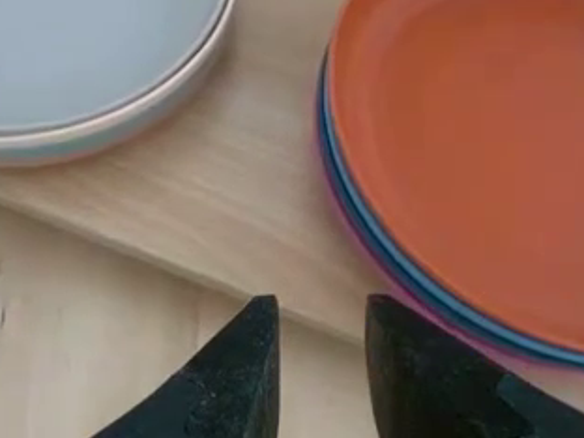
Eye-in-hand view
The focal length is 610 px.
The spot at pixel 575,206 nearer to the lens than the spot at pixel 186,429? Yes or no?
=> no
Given 4.7 inches, is the spot at pixel 553,145 nearer the camera than that? Yes or no?
=> no
From where this photo was taken, how far away is the shelf near 238,219?
=> 10.0 inches
